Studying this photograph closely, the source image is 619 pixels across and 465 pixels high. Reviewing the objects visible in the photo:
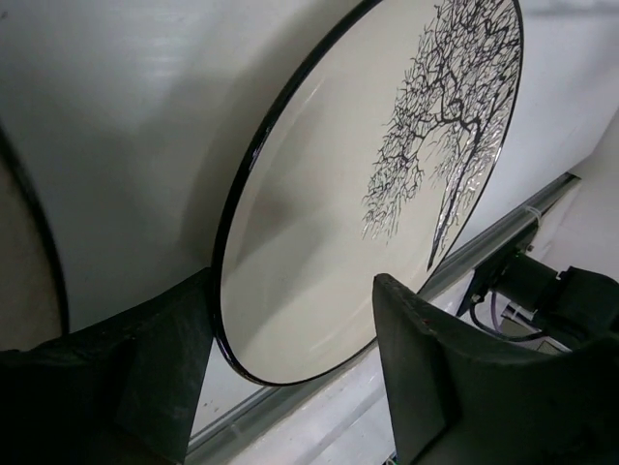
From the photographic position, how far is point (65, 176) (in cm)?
9.5

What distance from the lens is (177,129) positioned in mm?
110

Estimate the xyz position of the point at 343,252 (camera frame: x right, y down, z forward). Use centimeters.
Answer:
(1.8, 0.9, 20.4)

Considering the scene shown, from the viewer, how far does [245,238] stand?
0.472 ft

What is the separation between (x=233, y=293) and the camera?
0.500 ft

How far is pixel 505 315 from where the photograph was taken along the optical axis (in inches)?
25.47

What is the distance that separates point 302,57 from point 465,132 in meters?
0.13

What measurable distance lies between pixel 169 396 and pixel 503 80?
0.712 ft

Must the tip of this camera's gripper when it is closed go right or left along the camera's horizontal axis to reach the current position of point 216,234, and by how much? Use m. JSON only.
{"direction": "left", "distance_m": 0.028}

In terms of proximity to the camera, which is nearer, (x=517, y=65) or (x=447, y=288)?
(x=517, y=65)

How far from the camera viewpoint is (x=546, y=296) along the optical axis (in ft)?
1.53

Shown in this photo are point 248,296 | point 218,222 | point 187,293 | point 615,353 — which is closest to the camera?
point 615,353

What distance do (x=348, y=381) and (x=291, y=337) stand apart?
0.14 metres

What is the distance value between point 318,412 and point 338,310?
123 millimetres

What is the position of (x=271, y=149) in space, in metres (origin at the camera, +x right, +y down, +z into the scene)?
(-0.013, -0.030, 0.132)

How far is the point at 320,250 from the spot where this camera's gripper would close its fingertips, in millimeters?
41

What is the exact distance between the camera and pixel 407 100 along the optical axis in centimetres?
17.1

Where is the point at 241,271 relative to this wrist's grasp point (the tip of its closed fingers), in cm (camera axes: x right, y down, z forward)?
(-2.1, -0.3, 0.1)

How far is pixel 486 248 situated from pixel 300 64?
383 mm

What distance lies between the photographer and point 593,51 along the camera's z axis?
0.35 metres

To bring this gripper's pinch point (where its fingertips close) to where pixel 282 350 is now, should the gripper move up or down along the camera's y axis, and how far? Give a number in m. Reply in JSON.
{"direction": "down", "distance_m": 0.044}

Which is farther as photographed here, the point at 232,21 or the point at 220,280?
the point at 220,280

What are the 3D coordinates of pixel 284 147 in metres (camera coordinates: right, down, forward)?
(-0.009, -0.032, 0.136)

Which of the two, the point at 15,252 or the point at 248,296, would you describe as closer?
the point at 15,252

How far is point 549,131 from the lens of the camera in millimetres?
382

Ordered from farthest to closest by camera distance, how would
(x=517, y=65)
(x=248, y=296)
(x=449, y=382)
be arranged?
(x=517, y=65) > (x=248, y=296) > (x=449, y=382)

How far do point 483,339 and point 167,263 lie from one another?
0.10 meters
